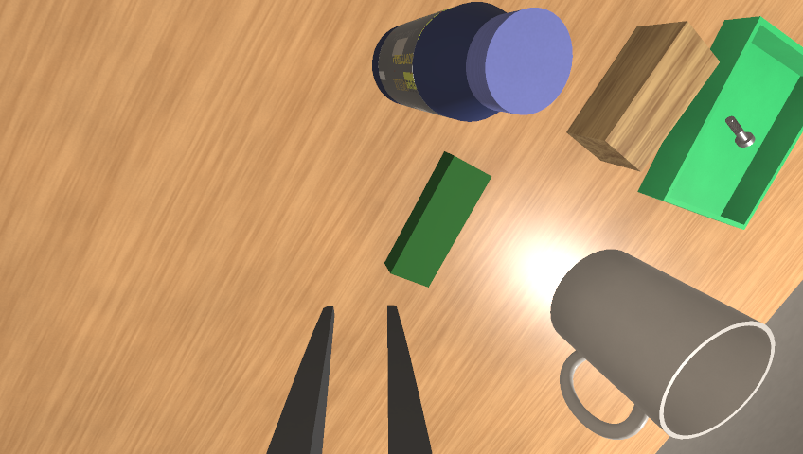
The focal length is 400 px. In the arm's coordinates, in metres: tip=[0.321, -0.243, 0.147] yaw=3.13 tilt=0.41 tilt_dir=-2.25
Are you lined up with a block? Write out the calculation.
Block: at (437, 219)
Where the gripper would land: (322, 206)
Error right in the picture ≈ 0.068 m
Error up in the picture ≈ -0.010 m
Picture right, in the arm's axes = (cos(yaw), sin(yaw)) = (cos(3.13), sin(3.13)) = (-1.000, 0.012)
Picture up, in the arm's axes = (-sin(yaw), cos(yaw)) = (-0.012, -1.000)
Move = error right × picture right + error up × picture up = 0.068 × (-1.000, 0.012) + (-0.010) × (-0.012, -1.000) = (-0.068, 0.011) m
Target = tip + move = (0.321, -0.243) + (-0.068, 0.011) = (0.253, -0.232) m
Distance to move = √((-0.068)² + 0.011²) = 0.069 m
Lined up (within 0.02 m)? 0.069 ≥ 0.02, so no
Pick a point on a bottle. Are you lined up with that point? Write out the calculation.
Bottle: at (475, 61)
Where the gripper would land: (322, 206)
Error right in the picture ≈ 0.039 m
Error up in the picture ≈ 0.079 m
Picture right, in the arm's axes = (cos(yaw), sin(yaw)) = (cos(3.13), sin(3.13)) = (-1.000, 0.012)
Picture up, in the arm's axes = (-sin(yaw), cos(yaw)) = (-0.012, -1.000)
Move = error right × picture right + error up × picture up = 0.039 × (-1.000, 0.012) + 0.079 × (-0.012, -1.000) = (-0.040, -0.079) m
Target = tip + move = (0.321, -0.243) + (-0.040, -0.079) = (0.281, -0.322) m
Distance to move = √((-0.040)² + (-0.079)²) = 0.089 m
Lined up (within 0.02 m)? 0.089 ≥ 0.02, so no
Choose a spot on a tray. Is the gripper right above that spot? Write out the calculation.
Tray: at (755, 108)
Where the gripper would land: (322, 206)
Error right in the picture ≈ 0.337 m
Error up in the picture ≈ 0.048 m
Picture right, in the arm's axes = (cos(yaw), sin(yaw)) = (cos(3.13), sin(3.13)) = (-1.000, 0.012)
Picture up, in the arm's axes = (-sin(yaw), cos(yaw)) = (-0.012, -1.000)
Move = error right × picture right + error up × picture up = 0.337 × (-1.000, 0.012) + 0.048 × (-0.012, -1.000) = (-0.338, -0.044) m
Target = tip + move = (0.321, -0.243) + (-0.338, -0.044) = (-0.017, -0.287) m
Distance to move = √((-0.338)² + (-0.044)²) = 0.341 m
Lined up (within 0.02 m)? 0.341 ≥ 0.02, so no
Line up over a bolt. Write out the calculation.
Bolt: at (740, 133)
Where the gripper would land: (322, 206)
Error right in the picture ≈ 0.317 m
Error up in the picture ≈ 0.031 m
Picture right, in the arm's axes = (cos(yaw), sin(yaw)) = (cos(3.13), sin(3.13)) = (-1.000, 0.012)
Picture up, in the arm's axes = (-sin(yaw), cos(yaw)) = (-0.012, -1.000)
Move = error right × picture right + error up × picture up = 0.317 × (-1.000, 0.012) + 0.031 × (-0.012, -1.000) = (-0.317, -0.027) m
Target = tip + move = (0.321, -0.243) + (-0.317, -0.027) = (0.004, -0.270) m
Distance to move = √((-0.317)² + (-0.027)²) = 0.318 m
Lined up before the move (within 0.02 m)? 0.318 ≥ 0.02, so no
